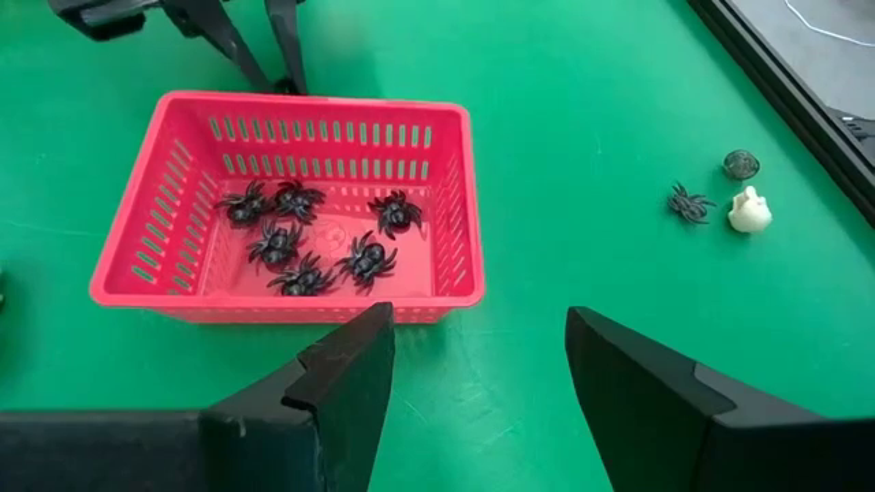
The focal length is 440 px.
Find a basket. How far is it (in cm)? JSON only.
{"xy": [308, 239], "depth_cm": 24.9}
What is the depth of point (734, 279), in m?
0.273
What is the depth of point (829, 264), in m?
0.287
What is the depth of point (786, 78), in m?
0.354
